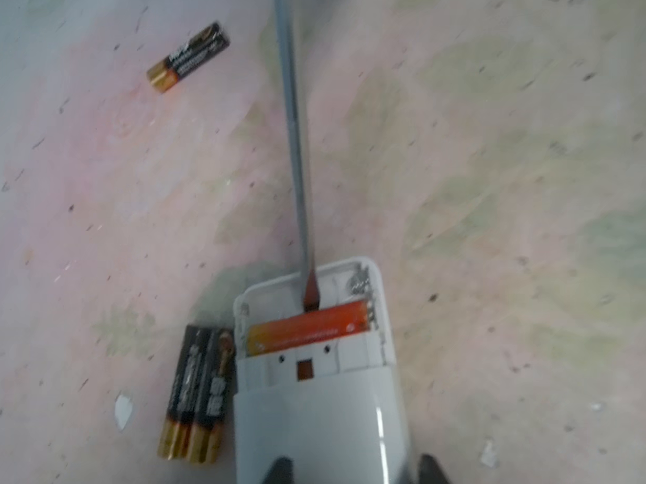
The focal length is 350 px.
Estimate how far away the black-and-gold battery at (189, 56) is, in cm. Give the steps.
Physical span: about 4.4 cm
Opposite edges: (150, 84), (224, 32)
Span in pixels = sqrt((224 - 150)^2 + (84 - 32)^2) = 90 px
Distance from the camera = focal length * physical span / span in pixels = 350 * 4.4 / 90 = 17.1 cm
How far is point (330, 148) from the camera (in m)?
0.143
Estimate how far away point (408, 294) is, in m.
0.119
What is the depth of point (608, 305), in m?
0.101
